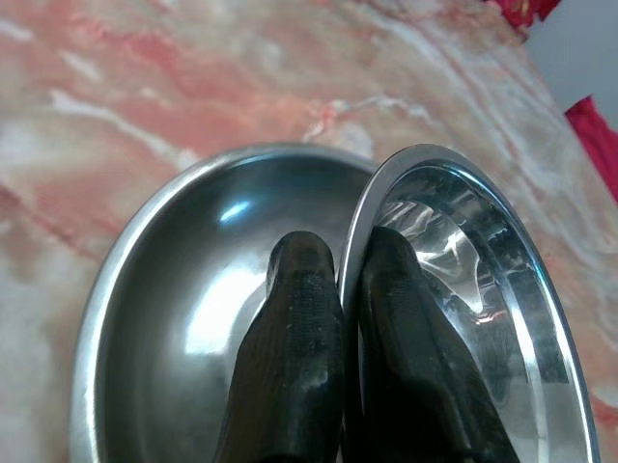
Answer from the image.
1. Can you tell me whether the surface at <596, 371> or the surface at <160, 415> is closer to the camera?
The surface at <160, 415>.
2. How far back from the lens is the surface at <185, 221> in millimeters?
149 millimeters.
3. What depth does the camera see the surface at <122, 114> at in millimeters?
191 millimeters.
4. How far away does the surface at <124, 48> sit from the point where this was shot in millimeters?
217 millimeters.
